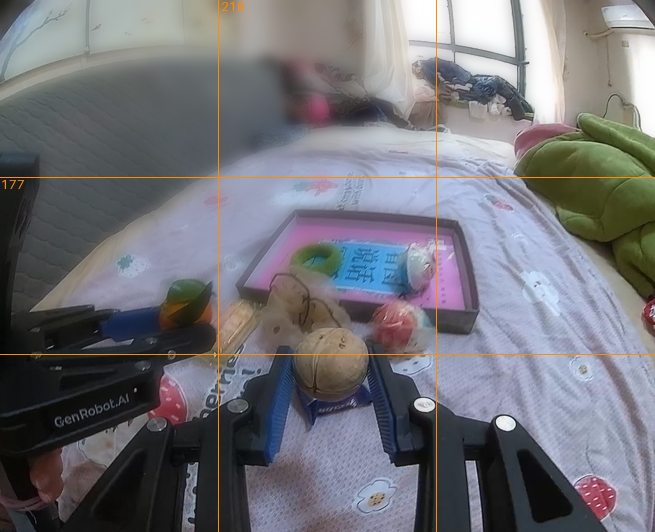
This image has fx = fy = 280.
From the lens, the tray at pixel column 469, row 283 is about 32.7 cm away.
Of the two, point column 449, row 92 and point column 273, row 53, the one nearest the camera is point column 273, row 53.
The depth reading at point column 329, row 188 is 65.5 cm.
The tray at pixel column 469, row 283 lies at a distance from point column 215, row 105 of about 122.5 cm.
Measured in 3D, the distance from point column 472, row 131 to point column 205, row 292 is 293.3 cm.
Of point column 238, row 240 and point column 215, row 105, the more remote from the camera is point column 215, row 105.
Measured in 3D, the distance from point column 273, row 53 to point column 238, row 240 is 216.9 cm.
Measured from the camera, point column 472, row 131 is 224.6 cm away.
